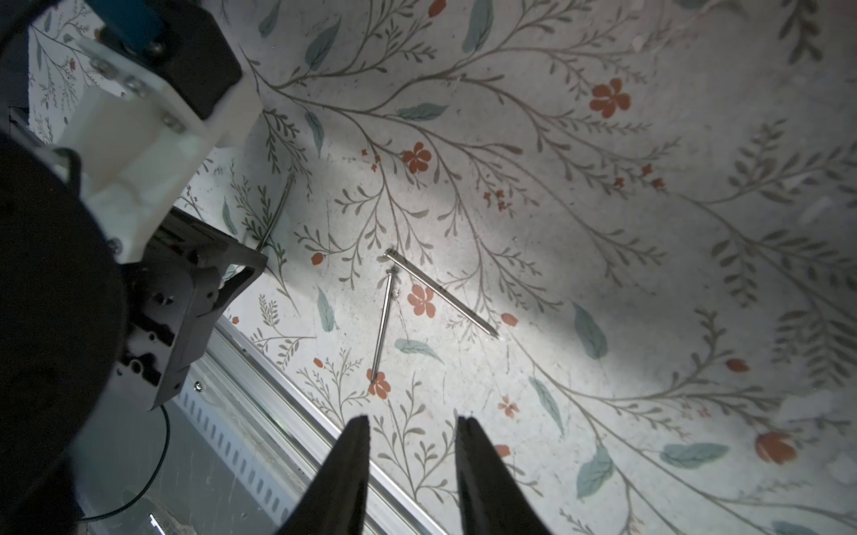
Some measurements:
The along-axis distance from the fingertips to the thin grey metal nail located at x=391, y=253 works out to 95 mm.
Seen from the wrist camera, the thin grey metal nail located at x=391, y=253 is offset from the fingertips by 16 mm to the left.
